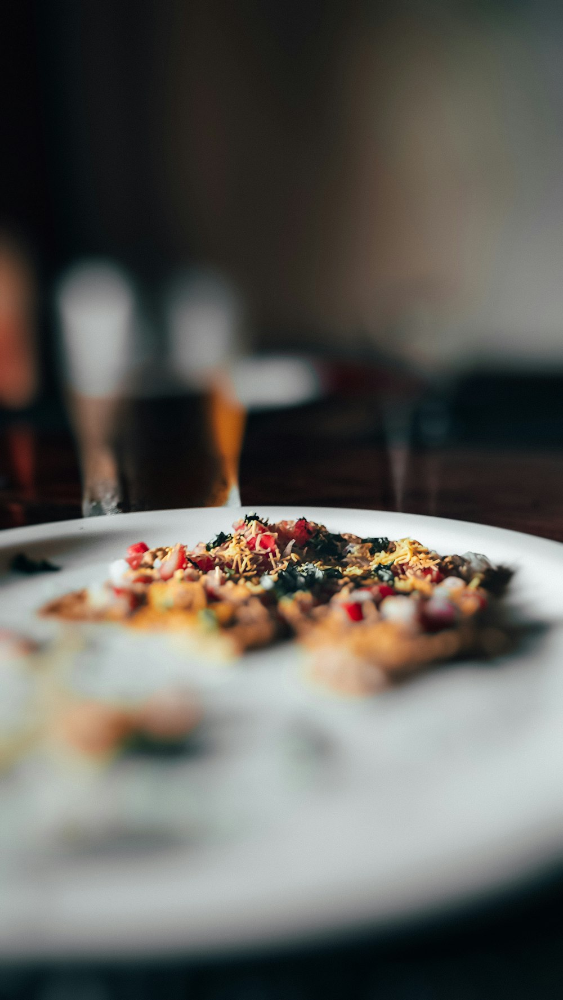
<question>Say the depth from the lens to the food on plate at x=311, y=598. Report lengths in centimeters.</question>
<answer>Somewhere near 32.3 cm.</answer>
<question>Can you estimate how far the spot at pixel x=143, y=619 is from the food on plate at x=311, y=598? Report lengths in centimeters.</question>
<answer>Around 5.2 cm.</answer>
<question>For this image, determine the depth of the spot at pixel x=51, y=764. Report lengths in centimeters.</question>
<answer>It's about 24.4 cm away.</answer>
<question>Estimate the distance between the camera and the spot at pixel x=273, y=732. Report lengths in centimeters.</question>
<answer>Looks like 26.1 cm.</answer>
